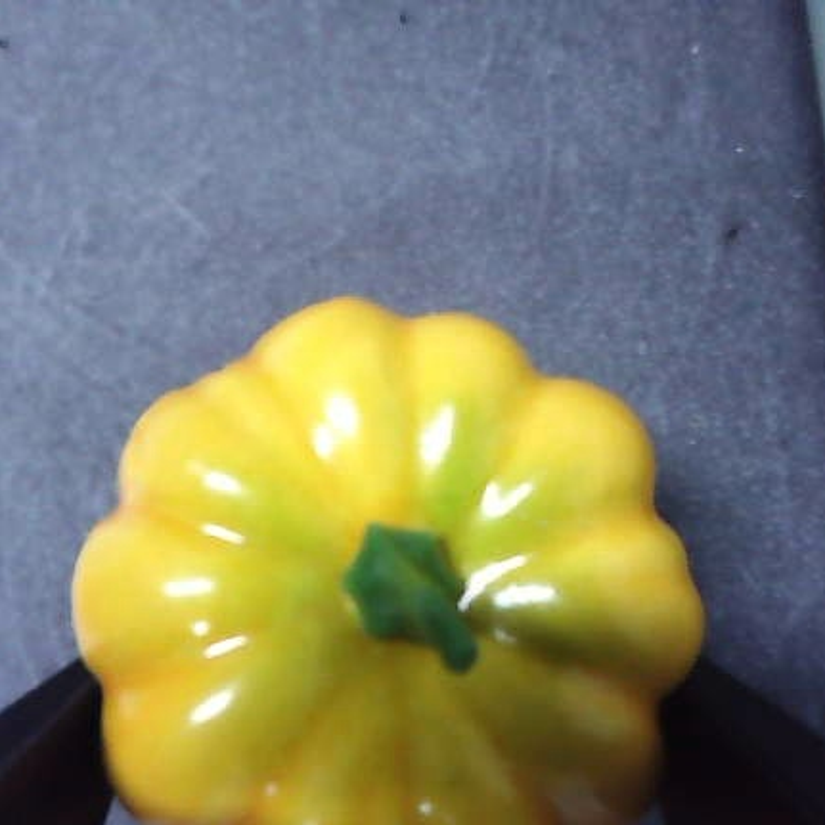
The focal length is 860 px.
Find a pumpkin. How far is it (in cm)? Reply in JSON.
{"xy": [383, 613], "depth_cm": 9.1}
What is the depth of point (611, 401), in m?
0.11
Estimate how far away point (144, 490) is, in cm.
9.8
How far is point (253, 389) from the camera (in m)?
0.10
